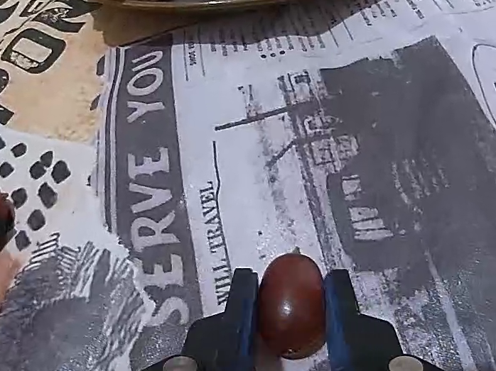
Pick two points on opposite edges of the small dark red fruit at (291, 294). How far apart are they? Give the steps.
Physical size ~ 2.9 cm
Edge pixels: (291, 253), (291, 358)
Apparent size = 358 - 253 = 105 px
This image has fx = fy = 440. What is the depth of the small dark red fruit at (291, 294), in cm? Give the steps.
Depth = focal length * physical size / apparent size = 440 * 2.9 / 105 = 12.2 cm
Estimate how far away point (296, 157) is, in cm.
15.0
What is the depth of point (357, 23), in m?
0.184
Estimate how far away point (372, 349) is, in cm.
8.7
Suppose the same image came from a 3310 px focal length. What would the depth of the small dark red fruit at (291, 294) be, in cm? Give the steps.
Depth = focal length * physical size / apparent size = 3310 * 2.9 / 105 = 91.4 cm
